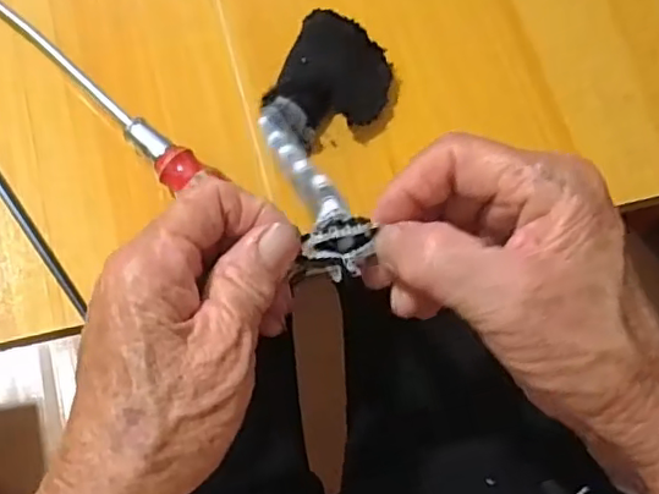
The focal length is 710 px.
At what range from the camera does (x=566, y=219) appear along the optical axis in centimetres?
23.8

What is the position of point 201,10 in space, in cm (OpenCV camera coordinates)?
(-6.9, -12.6, 38.1)

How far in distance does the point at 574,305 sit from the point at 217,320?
0.113m

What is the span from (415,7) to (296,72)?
0.089 meters

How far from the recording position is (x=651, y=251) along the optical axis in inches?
37.63

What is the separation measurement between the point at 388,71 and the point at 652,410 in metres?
0.207

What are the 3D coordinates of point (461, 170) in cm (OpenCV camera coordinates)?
(4.6, -2.6, 25.3)

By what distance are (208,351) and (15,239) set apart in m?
0.156

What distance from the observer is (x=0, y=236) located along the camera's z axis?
0.327 meters

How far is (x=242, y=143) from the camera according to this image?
0.352 m

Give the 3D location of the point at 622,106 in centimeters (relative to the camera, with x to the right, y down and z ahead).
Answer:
(15.3, -7.3, 38.6)

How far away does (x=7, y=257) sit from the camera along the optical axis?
32.4cm

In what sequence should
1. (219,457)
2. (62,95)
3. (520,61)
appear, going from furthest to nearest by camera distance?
(520,61) > (62,95) > (219,457)

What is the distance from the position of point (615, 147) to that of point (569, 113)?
29 mm

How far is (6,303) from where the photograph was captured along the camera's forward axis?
0.316m

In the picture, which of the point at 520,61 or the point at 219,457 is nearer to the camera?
the point at 219,457

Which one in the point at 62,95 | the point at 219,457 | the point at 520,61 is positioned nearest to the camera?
the point at 219,457

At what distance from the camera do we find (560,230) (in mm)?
237

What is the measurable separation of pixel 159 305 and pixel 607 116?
0.886 feet

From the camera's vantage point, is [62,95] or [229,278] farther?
[62,95]

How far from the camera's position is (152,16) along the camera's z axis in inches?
14.89

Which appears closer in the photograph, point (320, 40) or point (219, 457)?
point (219, 457)

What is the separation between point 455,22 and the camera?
398mm
